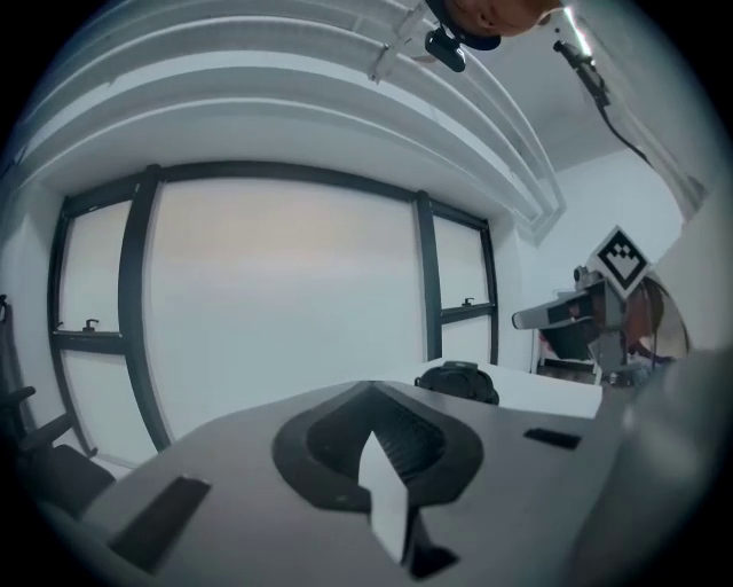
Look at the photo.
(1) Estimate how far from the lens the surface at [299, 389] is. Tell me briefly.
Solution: Roughly 31.3 inches.
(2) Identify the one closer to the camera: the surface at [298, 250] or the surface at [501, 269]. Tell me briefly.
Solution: Should be the surface at [298, 250].
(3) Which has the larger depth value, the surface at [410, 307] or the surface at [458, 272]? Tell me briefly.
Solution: Probably the surface at [458, 272].
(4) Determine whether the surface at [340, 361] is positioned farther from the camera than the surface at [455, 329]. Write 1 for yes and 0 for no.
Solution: 0
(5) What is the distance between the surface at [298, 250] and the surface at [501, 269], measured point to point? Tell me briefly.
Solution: They're about 73.9 inches apart.
